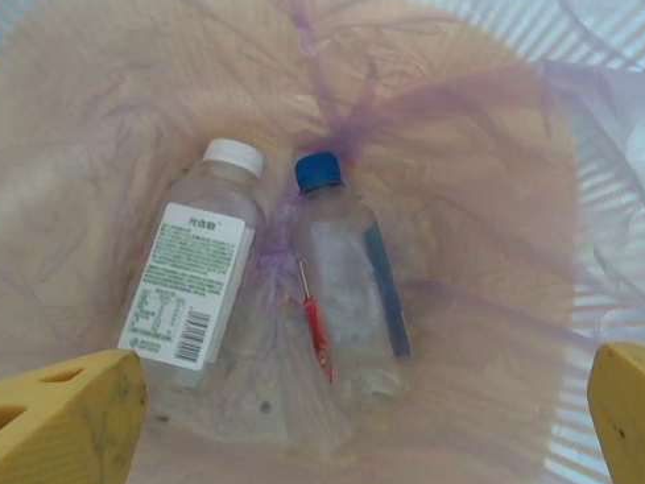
A grasp on the bottle at pixel (x=339, y=248) requires a jaw opening of about 6 cm.
The estimated length of the bottle at pixel (x=339, y=248) is 17 cm.
The distance from the camera to the bottle at pixel (x=339, y=248) is 35 cm.
Seen from the camera, the blue cap lies at a depth of 35 cm.
Between the bottle at pixel (x=339, y=248) and the blue cap at pixel (x=318, y=169), the distance is 6 cm.
